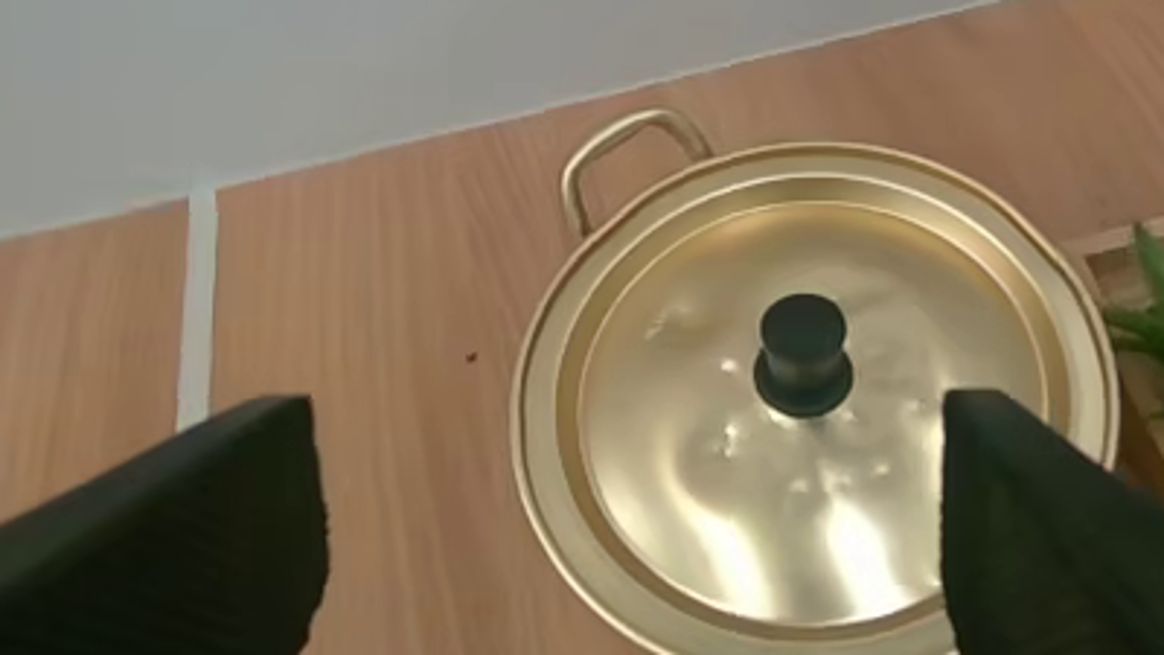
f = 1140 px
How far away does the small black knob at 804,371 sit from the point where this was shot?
29.7 cm.
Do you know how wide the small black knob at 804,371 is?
2.2 cm.
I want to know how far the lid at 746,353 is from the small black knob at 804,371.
2.6 cm.
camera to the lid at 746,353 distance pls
31.8 cm.
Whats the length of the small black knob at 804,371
3.3 cm.
